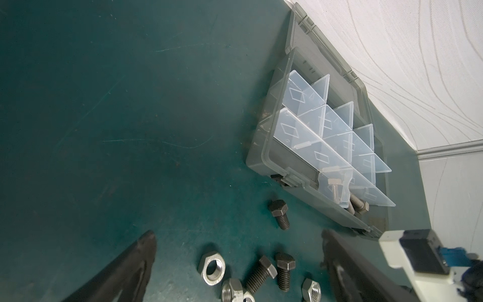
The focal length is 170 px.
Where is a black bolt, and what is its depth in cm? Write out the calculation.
Pixel: (279, 208)
Edges: (274, 200), (289, 225)
Size in the image = sqrt((289 - 274)**2 + (225 - 200)**2) = 29 px
Physical size ~ 3.6 cm
Depth = focal length * physical size / size in the image = 170 * 3.6 / 29 = 21.1 cm
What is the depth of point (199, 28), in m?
0.234
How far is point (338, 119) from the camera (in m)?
0.272
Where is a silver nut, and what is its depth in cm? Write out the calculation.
Pixel: (213, 278)
Edges: (203, 255), (221, 280)
Size in the image = sqrt((221 - 203)**2 + (280 - 255)**2) = 31 px
Physical size ~ 2.8 cm
Depth = focal length * physical size / size in the image = 170 * 2.8 / 31 = 15.4 cm
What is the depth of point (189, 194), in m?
0.178
